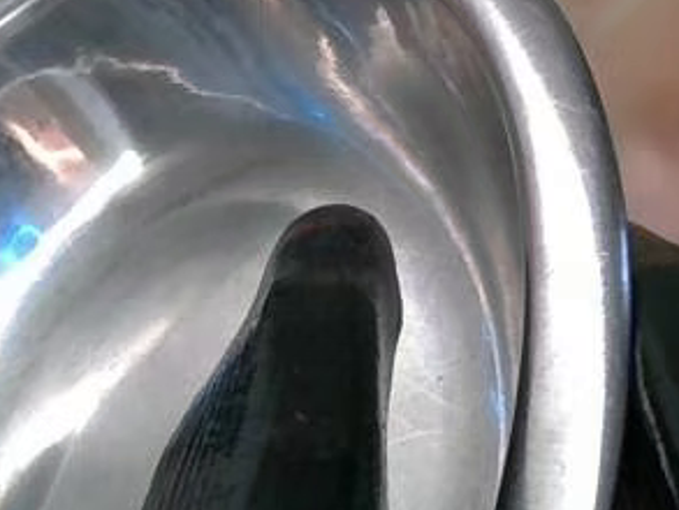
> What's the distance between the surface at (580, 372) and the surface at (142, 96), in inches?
4.9 in
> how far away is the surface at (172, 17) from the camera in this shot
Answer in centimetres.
16.1 cm
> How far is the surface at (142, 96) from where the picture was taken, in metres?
0.176 m
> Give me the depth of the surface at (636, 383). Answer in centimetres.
7.3 cm
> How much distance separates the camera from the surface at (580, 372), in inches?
2.8 in
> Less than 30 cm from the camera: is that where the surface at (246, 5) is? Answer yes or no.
yes
